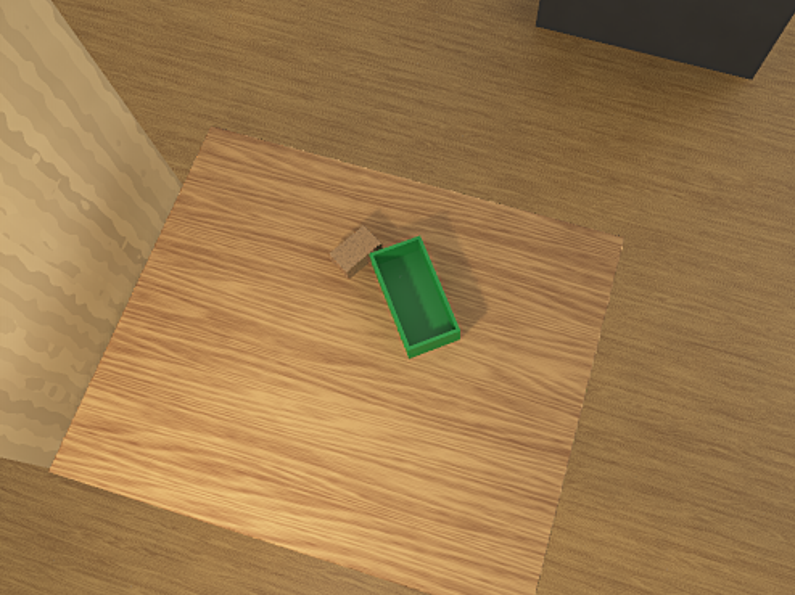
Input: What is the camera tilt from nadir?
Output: 21°
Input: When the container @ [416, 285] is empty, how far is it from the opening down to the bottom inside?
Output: 4.1 cm
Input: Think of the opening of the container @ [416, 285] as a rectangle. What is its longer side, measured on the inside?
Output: 16.2 cm
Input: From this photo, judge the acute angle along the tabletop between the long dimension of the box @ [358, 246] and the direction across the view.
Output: 42°
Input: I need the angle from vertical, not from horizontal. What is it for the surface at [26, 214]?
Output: 0°
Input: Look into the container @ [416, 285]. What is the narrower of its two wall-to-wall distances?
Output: 7.6 cm
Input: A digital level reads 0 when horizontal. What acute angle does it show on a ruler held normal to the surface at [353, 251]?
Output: 89°
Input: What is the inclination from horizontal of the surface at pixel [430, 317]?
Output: 0°
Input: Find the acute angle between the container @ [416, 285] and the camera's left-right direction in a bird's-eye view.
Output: 70°
